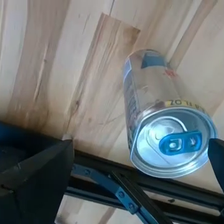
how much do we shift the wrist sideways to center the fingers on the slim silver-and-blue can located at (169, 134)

0.6 inches to the right

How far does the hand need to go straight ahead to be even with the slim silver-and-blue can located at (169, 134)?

0.3 inches

